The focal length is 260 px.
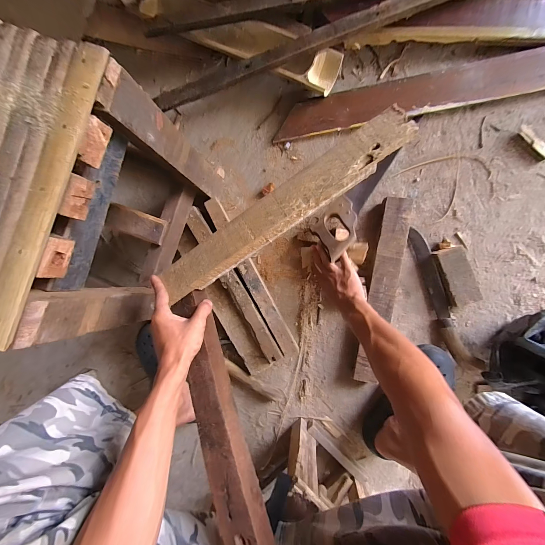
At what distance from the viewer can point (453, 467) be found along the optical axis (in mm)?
235

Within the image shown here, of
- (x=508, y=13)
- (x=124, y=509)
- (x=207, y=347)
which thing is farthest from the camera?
(x=508, y=13)

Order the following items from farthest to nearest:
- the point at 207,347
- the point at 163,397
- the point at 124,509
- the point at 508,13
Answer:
1. the point at 508,13
2. the point at 207,347
3. the point at 163,397
4. the point at 124,509

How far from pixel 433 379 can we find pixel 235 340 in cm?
43.9

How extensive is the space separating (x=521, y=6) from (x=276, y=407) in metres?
1.069

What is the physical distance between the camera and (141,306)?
528 millimetres

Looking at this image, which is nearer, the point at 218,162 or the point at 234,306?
the point at 234,306

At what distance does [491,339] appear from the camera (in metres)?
0.597

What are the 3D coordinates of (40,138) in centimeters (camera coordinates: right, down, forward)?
(-27.7, -16.0, 31.0)

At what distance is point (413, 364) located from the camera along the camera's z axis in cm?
31.9

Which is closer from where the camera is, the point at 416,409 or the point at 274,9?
the point at 416,409

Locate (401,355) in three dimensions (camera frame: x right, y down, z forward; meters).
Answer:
(0.166, 0.107, 0.335)

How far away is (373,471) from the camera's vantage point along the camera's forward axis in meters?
0.634

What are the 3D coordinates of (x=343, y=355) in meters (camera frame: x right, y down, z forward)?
(0.175, 0.205, 0.640)

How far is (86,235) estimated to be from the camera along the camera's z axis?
1.256 feet

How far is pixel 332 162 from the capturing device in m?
0.382

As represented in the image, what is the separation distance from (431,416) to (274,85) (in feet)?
2.541

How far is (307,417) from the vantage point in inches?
25.22

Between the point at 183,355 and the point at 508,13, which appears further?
the point at 508,13

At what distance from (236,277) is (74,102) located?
407 millimetres

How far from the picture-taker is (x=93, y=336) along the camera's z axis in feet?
2.336

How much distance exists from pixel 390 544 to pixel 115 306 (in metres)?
0.506

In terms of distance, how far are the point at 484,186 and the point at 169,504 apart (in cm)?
108.8
